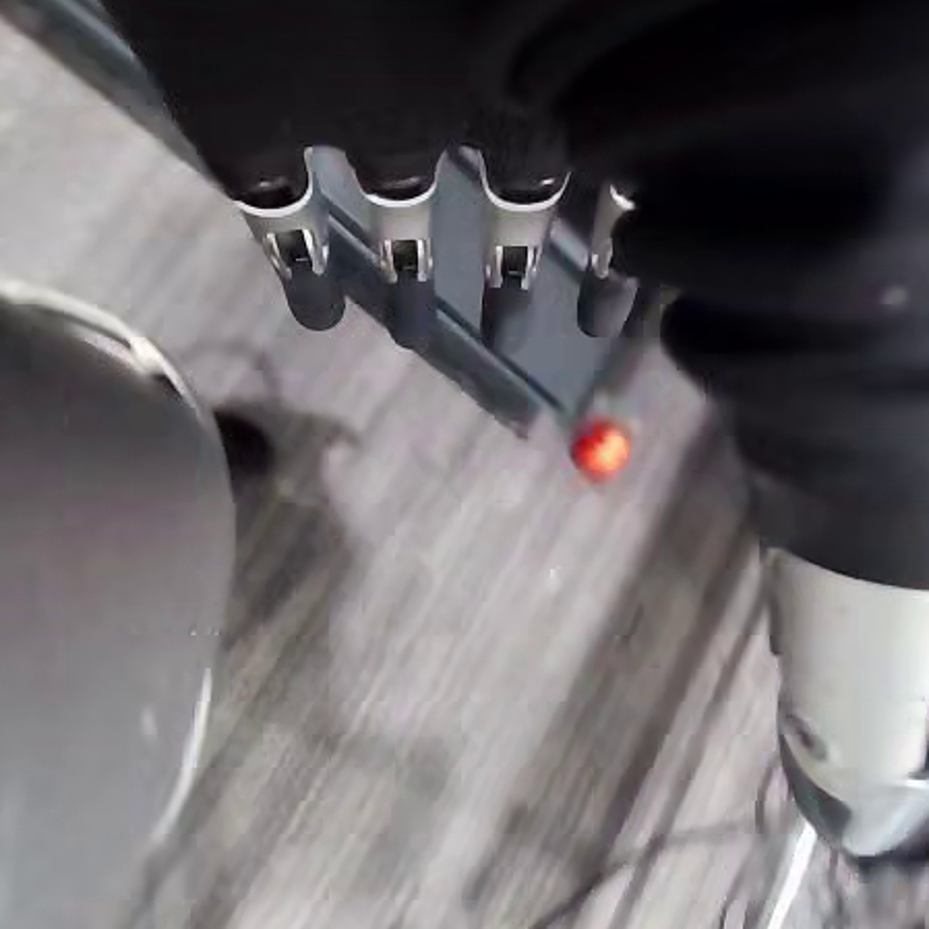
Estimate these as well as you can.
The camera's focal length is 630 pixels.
**Question:** Does the small red light measure less than 3.2 cm from side to side?
1. Yes
2. No
**Answer:** 2

**Question:** Need depth of the small red light from the camera.
1. 51.7 cm
2. 72.7 cm
**Answer:** 2

